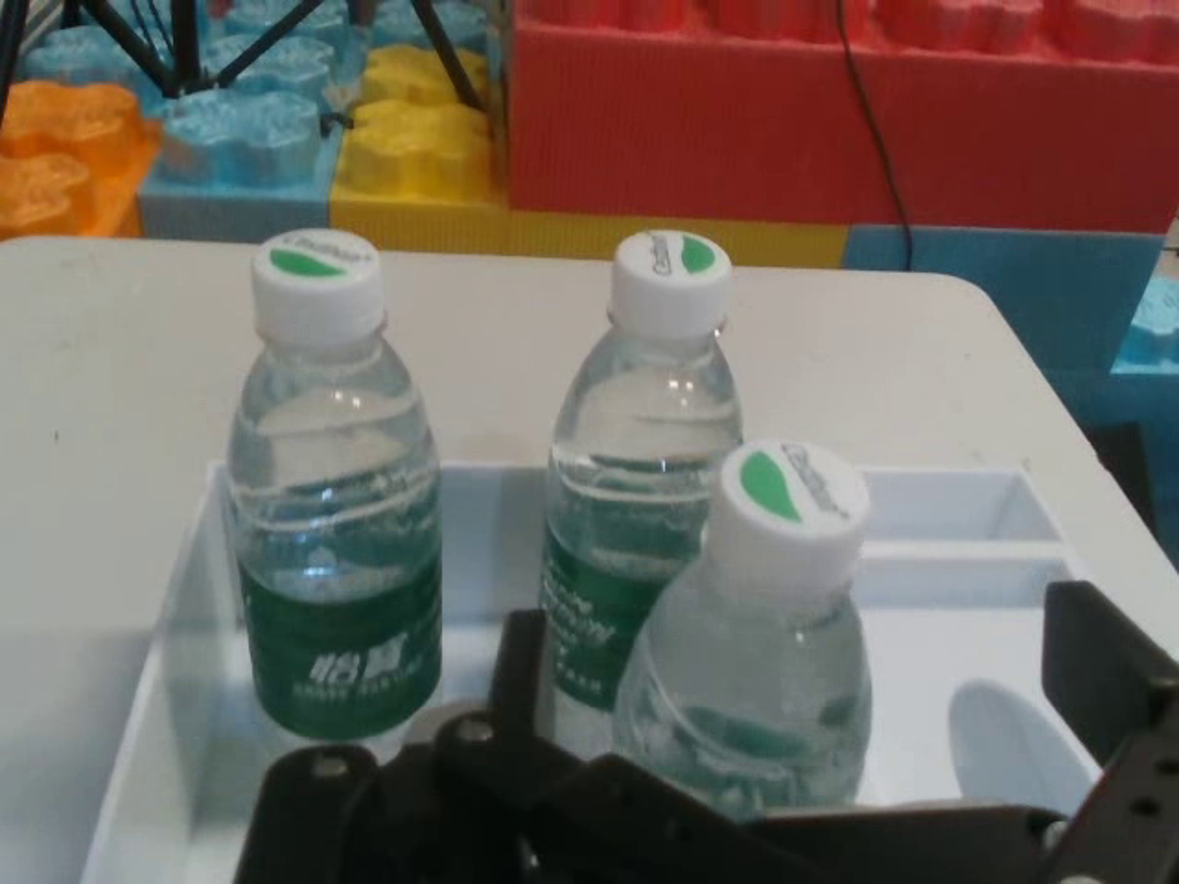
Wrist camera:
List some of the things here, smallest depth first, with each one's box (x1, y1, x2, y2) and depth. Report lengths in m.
1. clear plastic water bottle: [613, 442, 871, 820]; 0.235 m
2. clear plastic water bottle: [228, 230, 440, 740]; 0.297 m
3. clear plastic water bottle: [542, 232, 741, 757]; 0.315 m
4. white plastic tray: [83, 466, 1096, 884]; 0.380 m
5. yellow toy block: [0, 81, 160, 239]; 0.858 m
6. blue toy block: [138, 90, 343, 243]; 0.919 m
7. yellow toy block: [333, 99, 494, 203]; 0.929 m
8. red toy block: [508, 0, 1179, 234]; 0.942 m
9. black tripod: [0, 0, 483, 123]; 0.979 m
10. blue toy block: [22, 26, 171, 116]; 1.029 m
11. blue toy block: [204, 35, 335, 112]; 1.050 m
12. blue toy block: [844, 227, 1162, 372]; 1.051 m
13. yellow toy block: [359, 46, 488, 105]; 1.061 m

